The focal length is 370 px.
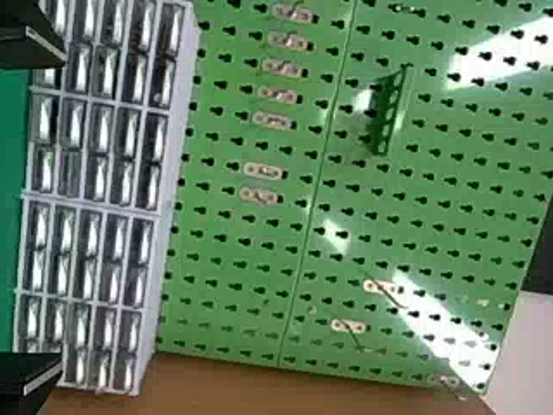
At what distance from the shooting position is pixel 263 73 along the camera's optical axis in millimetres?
717

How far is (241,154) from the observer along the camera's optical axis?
0.73 meters

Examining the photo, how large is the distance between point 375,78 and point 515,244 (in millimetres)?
459

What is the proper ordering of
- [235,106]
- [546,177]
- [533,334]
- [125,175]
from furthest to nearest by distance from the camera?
[533,334], [546,177], [235,106], [125,175]

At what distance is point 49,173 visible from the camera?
1.835ft

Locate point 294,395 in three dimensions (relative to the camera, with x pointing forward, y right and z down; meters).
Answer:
(0.758, 0.036, 0.383)

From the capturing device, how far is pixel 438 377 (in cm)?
85.1

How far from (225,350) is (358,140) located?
52.0 centimetres

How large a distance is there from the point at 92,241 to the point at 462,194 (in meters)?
0.71

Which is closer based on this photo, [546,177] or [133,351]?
[133,351]

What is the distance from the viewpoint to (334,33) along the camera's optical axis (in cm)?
72.1

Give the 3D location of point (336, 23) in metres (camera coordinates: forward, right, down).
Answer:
(0.740, 0.115, -0.360)

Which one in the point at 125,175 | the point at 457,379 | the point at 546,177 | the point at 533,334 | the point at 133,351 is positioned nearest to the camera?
the point at 125,175

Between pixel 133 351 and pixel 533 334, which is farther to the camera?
pixel 533 334

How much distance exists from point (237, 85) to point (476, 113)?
473 mm

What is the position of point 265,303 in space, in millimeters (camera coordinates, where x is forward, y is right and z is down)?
(788, -25, 203)

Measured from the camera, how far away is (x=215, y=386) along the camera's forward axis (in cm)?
73.7

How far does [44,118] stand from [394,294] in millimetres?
738

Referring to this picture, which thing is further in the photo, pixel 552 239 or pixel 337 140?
pixel 552 239

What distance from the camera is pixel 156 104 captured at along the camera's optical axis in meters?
0.57

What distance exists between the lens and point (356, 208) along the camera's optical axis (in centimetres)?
77.3

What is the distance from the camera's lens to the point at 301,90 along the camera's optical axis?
0.73 meters

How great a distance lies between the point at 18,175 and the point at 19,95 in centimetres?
11.8
